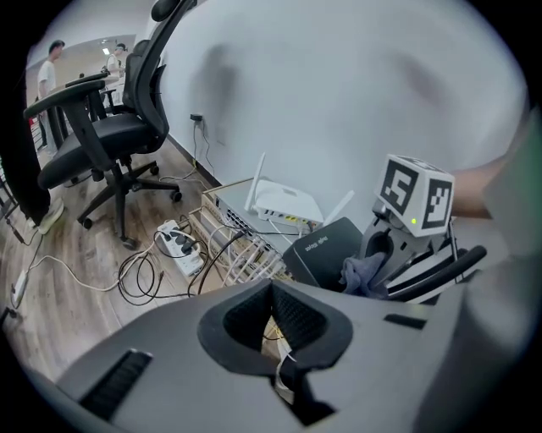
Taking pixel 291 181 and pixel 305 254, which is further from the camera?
pixel 291 181

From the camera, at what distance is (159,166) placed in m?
0.813

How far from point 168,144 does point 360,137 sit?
1.673 metres

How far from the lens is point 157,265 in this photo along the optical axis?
0.427 m

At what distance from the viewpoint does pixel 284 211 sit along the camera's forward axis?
27.7cm

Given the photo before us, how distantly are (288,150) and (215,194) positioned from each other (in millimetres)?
292

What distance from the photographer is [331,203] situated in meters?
0.409

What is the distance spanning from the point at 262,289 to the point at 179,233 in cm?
45.4

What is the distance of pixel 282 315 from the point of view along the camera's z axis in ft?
0.279

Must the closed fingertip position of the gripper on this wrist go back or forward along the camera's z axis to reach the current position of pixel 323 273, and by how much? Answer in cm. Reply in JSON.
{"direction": "forward", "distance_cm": 7.6}

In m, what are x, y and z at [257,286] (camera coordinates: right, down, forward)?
(-0.011, 0.055, 0.093)

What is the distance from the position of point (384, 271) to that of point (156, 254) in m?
0.753

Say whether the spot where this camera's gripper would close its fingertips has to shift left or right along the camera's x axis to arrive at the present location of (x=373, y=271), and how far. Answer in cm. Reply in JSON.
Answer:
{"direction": "right", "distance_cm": 14.1}

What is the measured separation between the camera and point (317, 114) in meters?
0.309

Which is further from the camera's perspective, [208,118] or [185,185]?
[185,185]

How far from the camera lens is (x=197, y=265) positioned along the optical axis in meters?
0.379

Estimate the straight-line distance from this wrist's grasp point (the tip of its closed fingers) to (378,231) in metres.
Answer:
0.172

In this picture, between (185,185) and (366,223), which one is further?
(185,185)

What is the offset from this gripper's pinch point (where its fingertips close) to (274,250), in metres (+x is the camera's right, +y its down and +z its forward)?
(0.000, 0.017, 0.146)

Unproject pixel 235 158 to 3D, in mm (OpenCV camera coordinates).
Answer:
(-180, -290, 595)

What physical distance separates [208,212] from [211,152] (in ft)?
1.755

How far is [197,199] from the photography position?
28.79 inches

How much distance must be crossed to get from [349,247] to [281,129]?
422 mm

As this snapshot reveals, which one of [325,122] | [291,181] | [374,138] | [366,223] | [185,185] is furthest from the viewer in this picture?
[185,185]

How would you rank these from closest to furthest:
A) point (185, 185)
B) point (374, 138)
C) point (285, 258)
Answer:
point (285, 258), point (374, 138), point (185, 185)

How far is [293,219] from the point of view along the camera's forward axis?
0.291 m

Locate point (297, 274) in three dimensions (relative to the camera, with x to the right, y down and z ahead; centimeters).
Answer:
(4.4, 9.6, 19.7)
